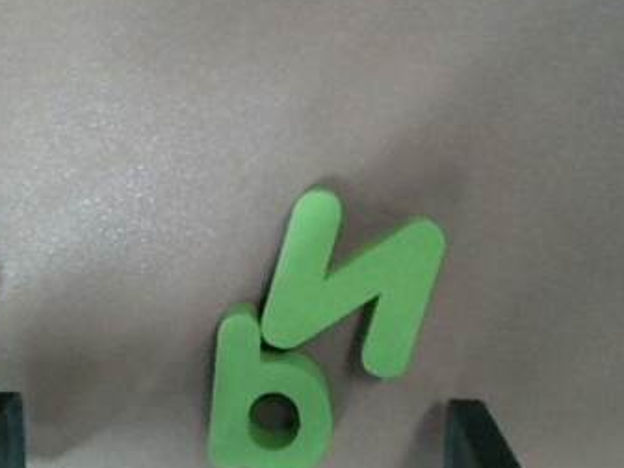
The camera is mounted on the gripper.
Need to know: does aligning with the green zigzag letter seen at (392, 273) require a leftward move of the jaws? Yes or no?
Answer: no
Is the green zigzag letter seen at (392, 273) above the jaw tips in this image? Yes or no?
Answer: yes
